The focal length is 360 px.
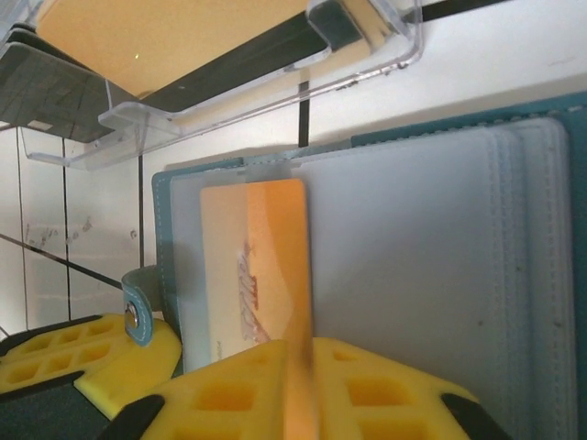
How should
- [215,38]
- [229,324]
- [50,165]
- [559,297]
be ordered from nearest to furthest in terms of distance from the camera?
[559,297], [215,38], [229,324], [50,165]

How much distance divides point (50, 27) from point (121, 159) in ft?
0.290

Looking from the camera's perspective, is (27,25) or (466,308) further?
(27,25)

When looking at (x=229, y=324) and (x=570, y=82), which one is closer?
(x=570, y=82)

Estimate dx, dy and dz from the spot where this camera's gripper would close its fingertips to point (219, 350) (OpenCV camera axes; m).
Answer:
(-0.028, 0.011, 0.036)

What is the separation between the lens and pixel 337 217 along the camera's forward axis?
9.2cm

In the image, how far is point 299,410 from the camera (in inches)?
3.98

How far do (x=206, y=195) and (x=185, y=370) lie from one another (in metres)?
0.074

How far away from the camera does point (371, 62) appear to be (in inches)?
3.76

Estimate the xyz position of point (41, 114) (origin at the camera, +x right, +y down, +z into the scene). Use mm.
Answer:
(-113, -49, 162)

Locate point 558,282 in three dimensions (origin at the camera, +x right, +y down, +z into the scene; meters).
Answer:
(0.047, 0.011, 0.064)

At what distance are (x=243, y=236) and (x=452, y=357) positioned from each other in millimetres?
67

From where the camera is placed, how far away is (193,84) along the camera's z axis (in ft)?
0.382

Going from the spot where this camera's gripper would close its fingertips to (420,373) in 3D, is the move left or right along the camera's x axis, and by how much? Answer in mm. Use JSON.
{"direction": "right", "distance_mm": 23}

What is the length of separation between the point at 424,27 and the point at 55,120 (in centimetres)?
16.5

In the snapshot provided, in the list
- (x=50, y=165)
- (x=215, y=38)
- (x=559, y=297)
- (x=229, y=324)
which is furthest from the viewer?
(x=50, y=165)

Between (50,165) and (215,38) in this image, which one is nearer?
(215,38)

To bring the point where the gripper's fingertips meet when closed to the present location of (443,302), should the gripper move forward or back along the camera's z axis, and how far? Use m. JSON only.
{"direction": "back", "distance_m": 0.017}

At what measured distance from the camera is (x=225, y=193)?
0.395 ft

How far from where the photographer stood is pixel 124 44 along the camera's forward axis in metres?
0.103

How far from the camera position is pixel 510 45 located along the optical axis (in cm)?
7.6

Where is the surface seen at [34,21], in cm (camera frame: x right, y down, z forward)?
(-7.5, -5.8, 10.4)

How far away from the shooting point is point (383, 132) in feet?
0.311

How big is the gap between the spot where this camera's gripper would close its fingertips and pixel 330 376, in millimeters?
25

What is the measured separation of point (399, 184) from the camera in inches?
3.17

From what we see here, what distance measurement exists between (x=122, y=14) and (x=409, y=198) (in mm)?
85

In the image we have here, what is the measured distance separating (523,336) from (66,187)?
0.259 metres
